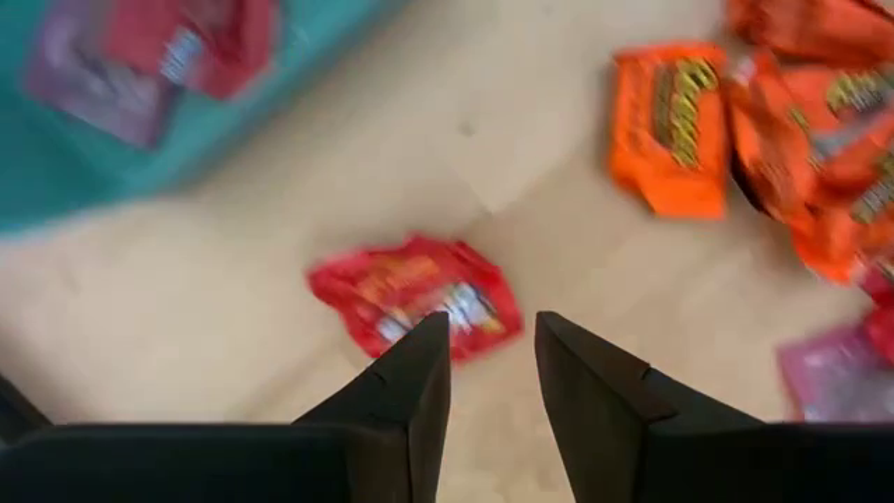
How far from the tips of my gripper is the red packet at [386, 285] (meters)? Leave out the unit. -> 0.083
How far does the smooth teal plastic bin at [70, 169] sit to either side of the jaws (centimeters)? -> left 15.6
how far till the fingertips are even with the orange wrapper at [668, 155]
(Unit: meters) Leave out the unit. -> 0.094
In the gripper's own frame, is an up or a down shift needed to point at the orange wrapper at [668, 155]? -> up
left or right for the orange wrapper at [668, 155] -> right
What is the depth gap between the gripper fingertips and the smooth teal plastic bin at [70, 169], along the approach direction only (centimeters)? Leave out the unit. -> 7.6
